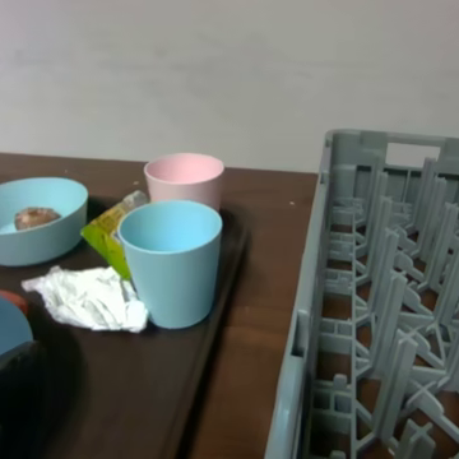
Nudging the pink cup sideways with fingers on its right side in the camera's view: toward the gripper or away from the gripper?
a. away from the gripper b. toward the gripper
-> a.
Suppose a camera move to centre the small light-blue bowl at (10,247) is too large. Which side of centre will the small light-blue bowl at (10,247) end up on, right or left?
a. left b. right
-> b.
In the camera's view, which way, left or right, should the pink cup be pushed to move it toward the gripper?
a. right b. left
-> a.
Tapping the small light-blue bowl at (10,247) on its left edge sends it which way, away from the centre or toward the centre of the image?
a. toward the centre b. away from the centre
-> a.
